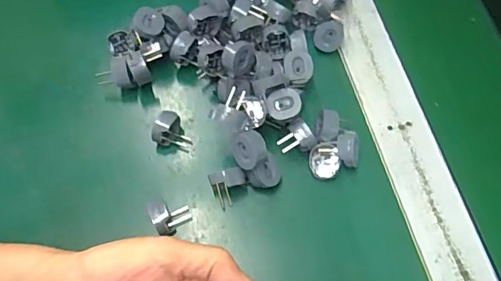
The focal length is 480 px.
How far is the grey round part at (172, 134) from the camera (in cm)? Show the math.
Endpoints: (167, 110), (167, 146)
True size ≈ 3.1 cm
Size in the image = 146 - 110 = 36 px
Distance from the camera = focal length · true size / size in the image = 480 · 3.1 / 36 = 41.3 cm
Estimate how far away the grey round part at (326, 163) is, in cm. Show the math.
Endpoints: (325, 142), (325, 179)
True size ≈ 3.1 cm
Size in the image = 179 - 142 = 37 px
Distance from the camera = focal length · true size / size in the image = 480 · 3.1 / 37 = 40.2 cm
